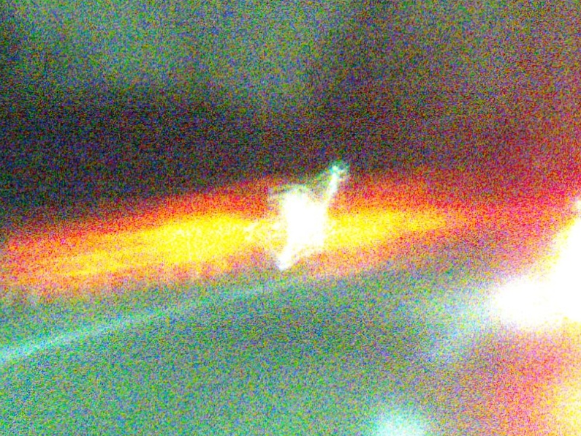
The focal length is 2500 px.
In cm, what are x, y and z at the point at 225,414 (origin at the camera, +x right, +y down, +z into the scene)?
(-47, 141, 1803)

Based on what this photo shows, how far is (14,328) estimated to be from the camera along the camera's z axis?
26607mm

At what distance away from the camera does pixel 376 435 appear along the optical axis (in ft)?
52.7

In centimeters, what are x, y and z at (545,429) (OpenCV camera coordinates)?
(173, 142, 1703)

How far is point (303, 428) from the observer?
17.1 metres

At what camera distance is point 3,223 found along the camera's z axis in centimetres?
4418

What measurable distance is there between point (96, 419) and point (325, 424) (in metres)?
1.59

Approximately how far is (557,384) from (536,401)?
1.08 m

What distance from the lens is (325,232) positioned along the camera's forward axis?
47253mm

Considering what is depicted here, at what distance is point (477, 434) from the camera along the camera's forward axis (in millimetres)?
16492

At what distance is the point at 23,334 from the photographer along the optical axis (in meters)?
25.1

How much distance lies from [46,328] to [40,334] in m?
1.28

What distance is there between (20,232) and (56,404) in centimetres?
2603

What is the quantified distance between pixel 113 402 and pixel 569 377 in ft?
13.2

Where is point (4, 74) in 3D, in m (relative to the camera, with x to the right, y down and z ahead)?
(-4.29, -2.12, 37.47)

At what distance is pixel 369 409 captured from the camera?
734 inches

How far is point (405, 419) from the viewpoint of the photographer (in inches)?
679
